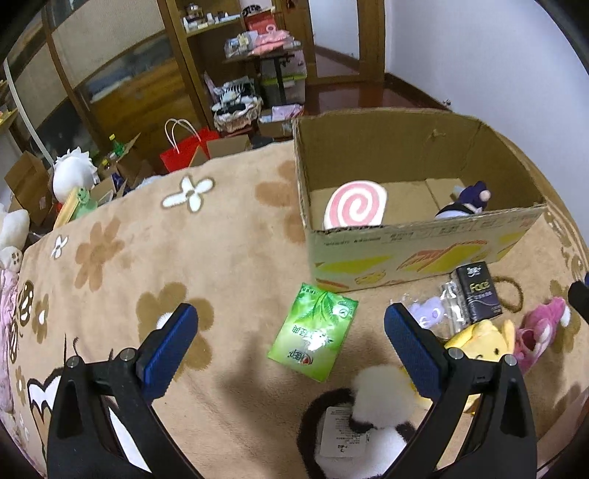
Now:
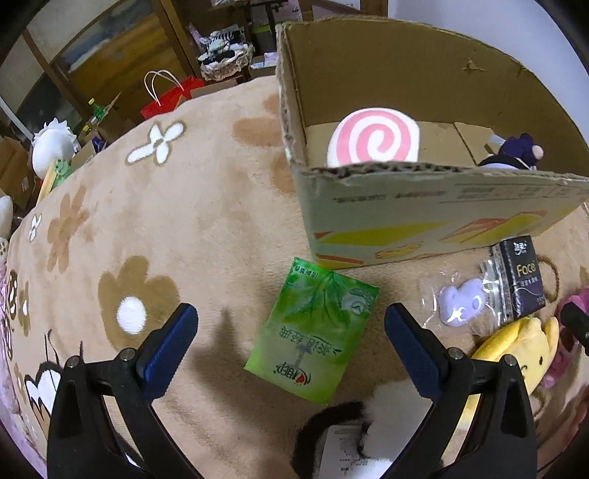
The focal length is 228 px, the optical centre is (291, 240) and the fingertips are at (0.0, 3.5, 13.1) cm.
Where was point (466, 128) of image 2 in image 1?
[435, 183]
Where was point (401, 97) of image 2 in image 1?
[380, 166]
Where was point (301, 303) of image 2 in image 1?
[307, 310]
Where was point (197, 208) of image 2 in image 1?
[228, 249]
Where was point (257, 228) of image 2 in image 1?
[275, 265]
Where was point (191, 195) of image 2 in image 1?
[223, 239]
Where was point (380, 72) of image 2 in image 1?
[363, 150]
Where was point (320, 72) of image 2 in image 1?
[321, 153]
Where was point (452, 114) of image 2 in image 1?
[422, 174]
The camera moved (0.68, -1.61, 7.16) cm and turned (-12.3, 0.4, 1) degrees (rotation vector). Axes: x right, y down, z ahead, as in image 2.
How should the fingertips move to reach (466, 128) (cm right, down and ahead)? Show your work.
Same point in image 1: (435, 183)
Lens distortion: too large to triangulate
Depth ≈ 17.0 cm
Right of the camera ≈ 19.1 cm
Down from the camera ≈ -12.2 cm
From the fingertips = (right, down, depth) - fingertips = (19.1, -12.2, 17.0) - (0.0, 3.5, 13.1) = (19.1, -15.7, 3.9) cm
If I closed now, would that point be between the fingertips? no
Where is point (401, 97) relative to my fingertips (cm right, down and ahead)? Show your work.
Same point in image 1: (380, 166)
Lens distortion: too large to triangulate
Depth ≈ 15.8 cm
Right of the camera ≈ 9.9 cm
Down from the camera ≈ -13.0 cm
From the fingertips = (right, down, depth) - fingertips = (9.9, -13.0, 15.8) - (0.0, 3.5, 13.1) = (9.9, -16.5, 2.7) cm
If I closed now, would that point be between the fingertips? no
